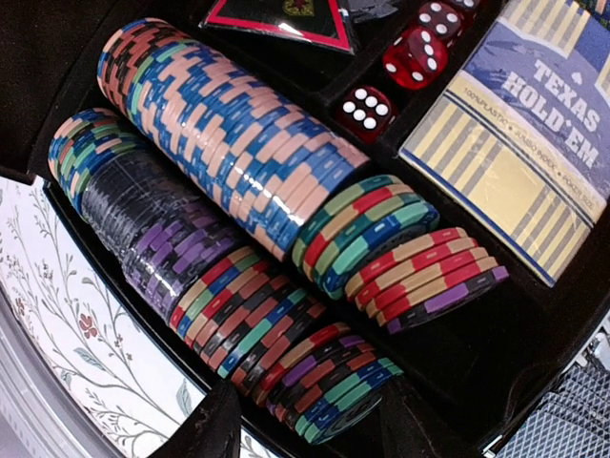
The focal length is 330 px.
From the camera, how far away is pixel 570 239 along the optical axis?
0.255ft

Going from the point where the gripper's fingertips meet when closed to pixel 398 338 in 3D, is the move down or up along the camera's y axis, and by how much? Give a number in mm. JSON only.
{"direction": "up", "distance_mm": 17}

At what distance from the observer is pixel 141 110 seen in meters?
0.092

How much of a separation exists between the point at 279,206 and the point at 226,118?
0.029 m

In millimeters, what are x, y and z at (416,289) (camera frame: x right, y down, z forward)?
(27, 15, 76)

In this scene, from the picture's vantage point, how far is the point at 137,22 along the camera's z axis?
0.096m

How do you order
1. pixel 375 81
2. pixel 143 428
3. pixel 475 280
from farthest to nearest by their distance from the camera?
pixel 143 428
pixel 375 81
pixel 475 280

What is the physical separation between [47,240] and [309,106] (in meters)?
0.185

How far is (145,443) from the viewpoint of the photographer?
0.149 meters

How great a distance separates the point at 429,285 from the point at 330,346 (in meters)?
0.034

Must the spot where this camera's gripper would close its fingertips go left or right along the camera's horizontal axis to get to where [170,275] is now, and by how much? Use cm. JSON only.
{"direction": "left", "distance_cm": 4.1}

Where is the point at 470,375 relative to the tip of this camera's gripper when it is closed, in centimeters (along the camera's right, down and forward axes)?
(5.5, -0.1, 0.1)

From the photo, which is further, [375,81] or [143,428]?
[143,428]

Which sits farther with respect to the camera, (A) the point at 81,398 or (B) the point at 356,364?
(A) the point at 81,398

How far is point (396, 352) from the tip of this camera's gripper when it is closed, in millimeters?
30

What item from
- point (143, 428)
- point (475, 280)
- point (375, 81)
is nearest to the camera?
point (475, 280)

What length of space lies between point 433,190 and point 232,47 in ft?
0.287

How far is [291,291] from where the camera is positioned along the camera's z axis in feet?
0.301

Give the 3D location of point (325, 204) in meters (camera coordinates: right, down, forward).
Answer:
(0.005, -0.005, 0.079)

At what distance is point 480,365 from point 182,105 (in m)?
0.126

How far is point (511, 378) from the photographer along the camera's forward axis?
0.258 ft

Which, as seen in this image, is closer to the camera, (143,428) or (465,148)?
(465,148)

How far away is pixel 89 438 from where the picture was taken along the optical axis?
6.46 inches

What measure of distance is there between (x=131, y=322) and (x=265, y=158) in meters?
0.123

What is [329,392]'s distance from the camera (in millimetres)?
83

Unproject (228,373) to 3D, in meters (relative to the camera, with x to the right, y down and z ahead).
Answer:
(-0.023, 0.043, 0.087)

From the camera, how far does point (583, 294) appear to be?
0.237 ft
